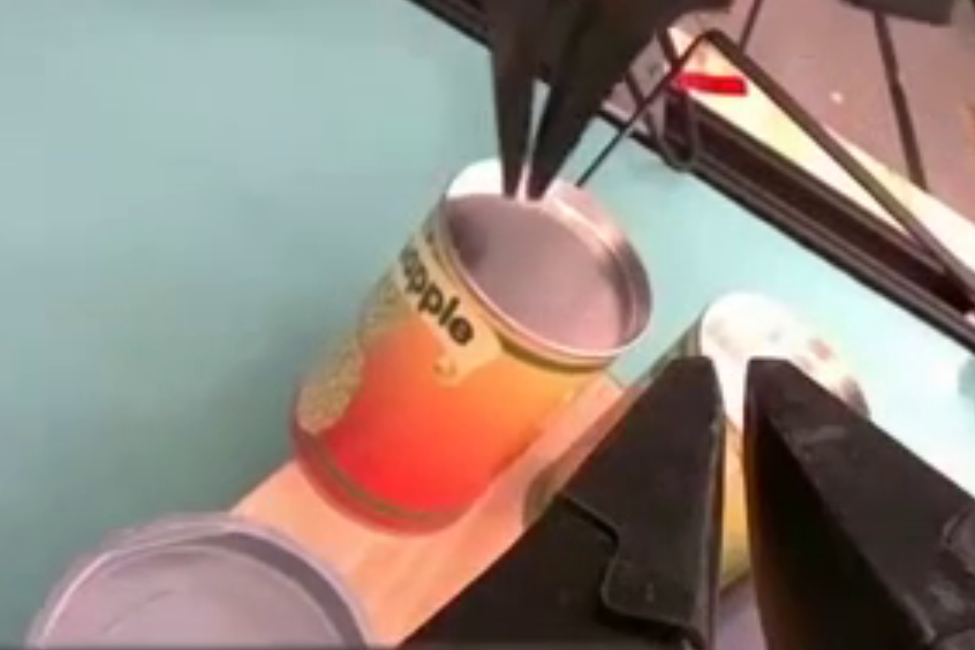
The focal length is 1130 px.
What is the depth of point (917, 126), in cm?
354.4
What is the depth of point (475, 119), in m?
0.57
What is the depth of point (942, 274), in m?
0.76
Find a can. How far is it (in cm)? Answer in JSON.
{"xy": [509, 302], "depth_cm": 28.6}
